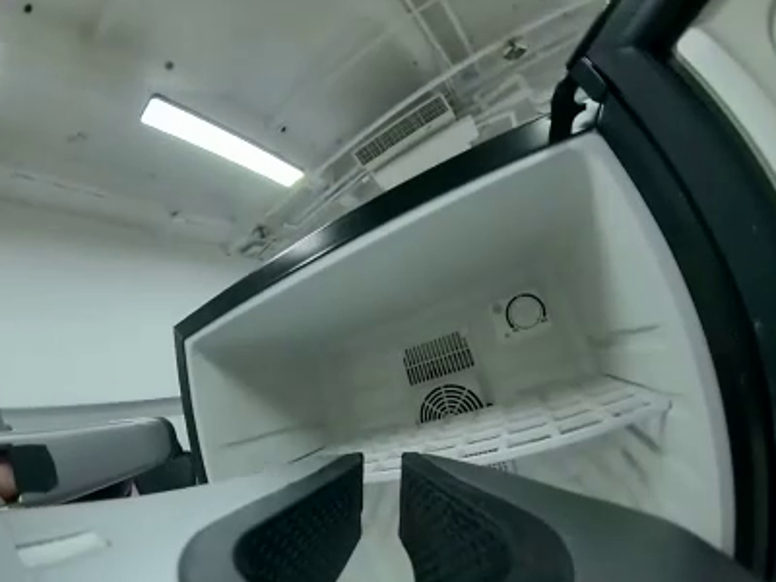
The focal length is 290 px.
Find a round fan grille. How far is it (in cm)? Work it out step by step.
Pixel: (451, 400)
Endpoints: (422, 407), (475, 394)
Size in the image = √((475 - 422)² + (407 - 394)²) = 55 px
True size ≈ 6.8 cm
Depth = focal length × true size / size in the image = 290 × 6.8 / 55 = 35.9 cm
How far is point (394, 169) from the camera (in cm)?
246.4
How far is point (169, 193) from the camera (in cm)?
236.6
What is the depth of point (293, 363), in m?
0.387
